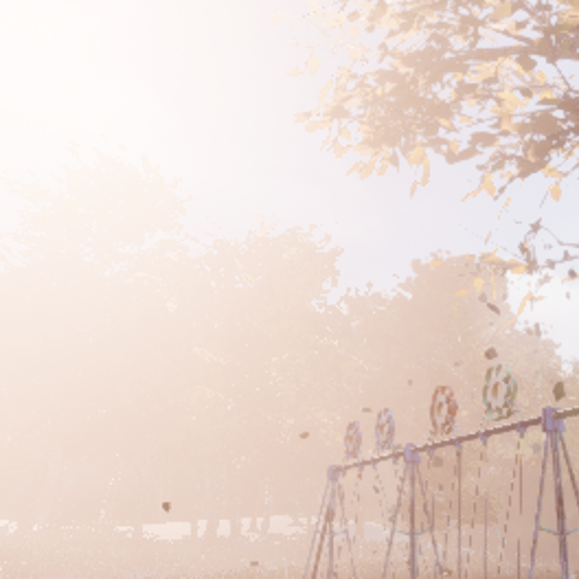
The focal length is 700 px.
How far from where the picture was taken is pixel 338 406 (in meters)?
75.9

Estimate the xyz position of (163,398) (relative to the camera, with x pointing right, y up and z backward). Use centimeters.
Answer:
(-1119, -1026, -7214)

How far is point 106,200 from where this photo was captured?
77.9 meters

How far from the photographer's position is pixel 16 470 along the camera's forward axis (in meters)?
77.1

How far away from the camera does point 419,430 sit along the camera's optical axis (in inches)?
2547

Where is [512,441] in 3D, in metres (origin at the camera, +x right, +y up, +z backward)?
(20.62, -13.73, -61.59)

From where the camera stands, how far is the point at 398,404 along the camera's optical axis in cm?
6132

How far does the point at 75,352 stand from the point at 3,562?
63.4ft

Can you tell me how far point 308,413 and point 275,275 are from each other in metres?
15.3

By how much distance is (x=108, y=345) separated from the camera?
233ft

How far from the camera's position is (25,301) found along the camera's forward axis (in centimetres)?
7298

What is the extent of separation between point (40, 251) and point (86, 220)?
6.44m

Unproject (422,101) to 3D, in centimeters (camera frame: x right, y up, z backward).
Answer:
(512, 705, -2540)

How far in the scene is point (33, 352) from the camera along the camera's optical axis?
7104 cm

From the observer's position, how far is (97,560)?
2380 inches
